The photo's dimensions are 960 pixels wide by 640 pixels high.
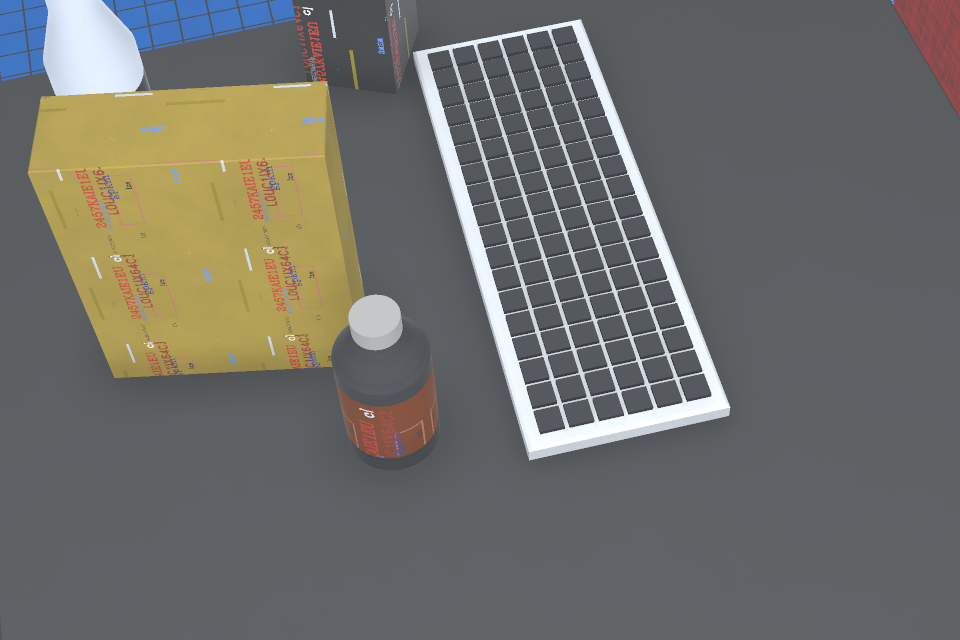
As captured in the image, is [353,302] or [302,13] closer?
[353,302]

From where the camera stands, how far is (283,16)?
212.3 centimetres

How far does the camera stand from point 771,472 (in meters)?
0.972

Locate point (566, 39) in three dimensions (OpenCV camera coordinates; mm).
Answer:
(64, -209, 1172)

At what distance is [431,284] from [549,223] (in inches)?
3.56

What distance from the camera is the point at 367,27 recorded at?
111.9 cm

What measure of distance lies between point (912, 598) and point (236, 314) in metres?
0.441

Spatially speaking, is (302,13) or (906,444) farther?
(302,13)

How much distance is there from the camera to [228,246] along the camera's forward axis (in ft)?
3.032

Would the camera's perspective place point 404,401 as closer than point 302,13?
Yes

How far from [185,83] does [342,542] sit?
413 mm

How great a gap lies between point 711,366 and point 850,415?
0.302 feet

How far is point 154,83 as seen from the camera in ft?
3.898

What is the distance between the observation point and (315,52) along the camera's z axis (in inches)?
45.33

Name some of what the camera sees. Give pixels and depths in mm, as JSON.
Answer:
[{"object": "bottle", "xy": [386, 385], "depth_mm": 912}]

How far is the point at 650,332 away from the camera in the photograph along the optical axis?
1.019m

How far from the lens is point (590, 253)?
105.5 cm

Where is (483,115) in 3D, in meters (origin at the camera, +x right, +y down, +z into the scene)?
(0.003, -0.147, 1.132)
